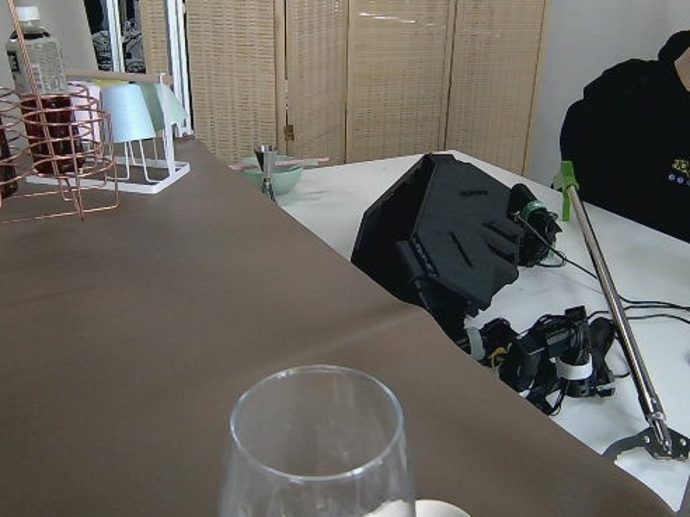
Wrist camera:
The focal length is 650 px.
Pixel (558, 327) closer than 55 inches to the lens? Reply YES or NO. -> YES
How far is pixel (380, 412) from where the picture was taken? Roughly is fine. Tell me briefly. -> 10 inches from the camera.
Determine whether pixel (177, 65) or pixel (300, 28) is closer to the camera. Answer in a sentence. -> That would be pixel (177, 65).
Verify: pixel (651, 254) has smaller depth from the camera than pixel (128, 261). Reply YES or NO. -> NO
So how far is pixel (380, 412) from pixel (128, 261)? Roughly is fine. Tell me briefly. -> roughly 25 inches
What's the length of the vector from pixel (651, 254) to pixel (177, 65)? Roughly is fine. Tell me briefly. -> About 37 inches apart.
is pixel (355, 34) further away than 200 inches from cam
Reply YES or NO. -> NO
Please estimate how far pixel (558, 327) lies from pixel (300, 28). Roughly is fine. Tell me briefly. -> 55 inches or so.
